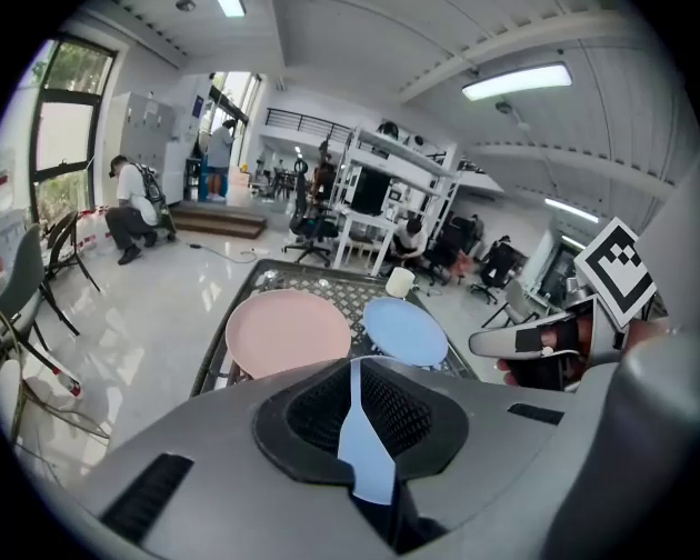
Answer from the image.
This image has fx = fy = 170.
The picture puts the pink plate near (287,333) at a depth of 0.3 m.
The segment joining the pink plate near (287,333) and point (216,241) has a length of 2.2 m.
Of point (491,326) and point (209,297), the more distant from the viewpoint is point (491,326).
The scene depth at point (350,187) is 1.8 m.
